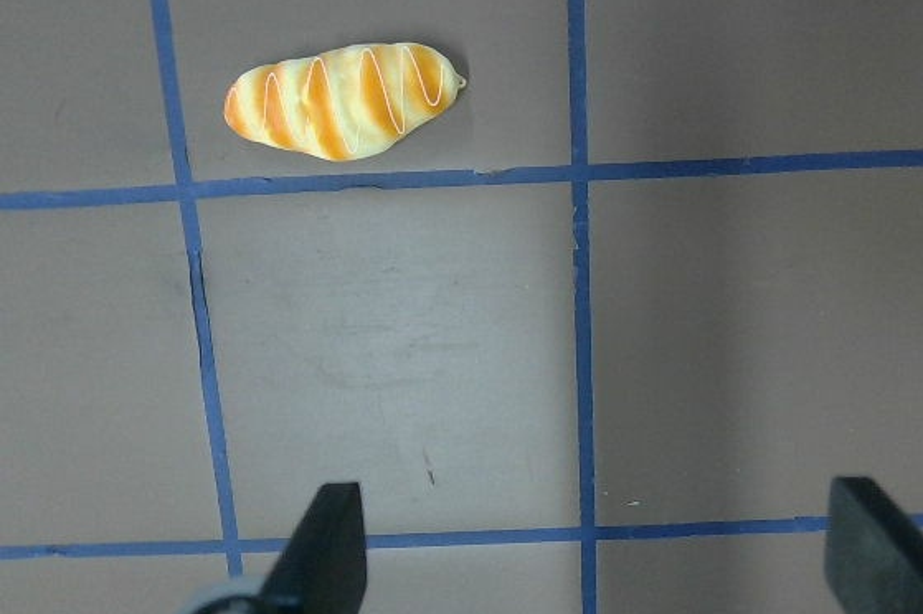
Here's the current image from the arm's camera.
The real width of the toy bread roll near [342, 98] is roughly 6.0 cm.
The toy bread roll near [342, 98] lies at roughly 42.4 cm from the camera.
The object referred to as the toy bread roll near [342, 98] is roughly 13.5 cm long.
